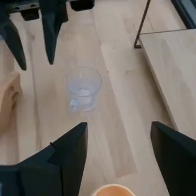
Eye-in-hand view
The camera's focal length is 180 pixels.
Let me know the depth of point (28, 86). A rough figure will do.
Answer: 17 in
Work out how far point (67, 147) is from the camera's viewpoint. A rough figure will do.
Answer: 3 in
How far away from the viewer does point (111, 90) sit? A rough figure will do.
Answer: 18 in
